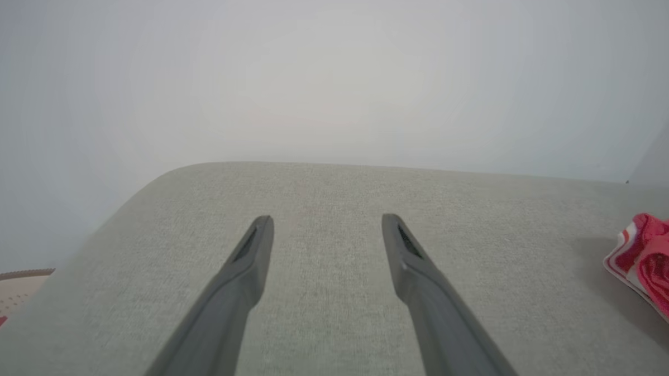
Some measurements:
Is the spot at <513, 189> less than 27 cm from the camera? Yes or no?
No
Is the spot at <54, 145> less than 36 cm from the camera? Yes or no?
No
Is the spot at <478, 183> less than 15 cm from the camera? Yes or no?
No
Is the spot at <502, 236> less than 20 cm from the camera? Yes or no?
No
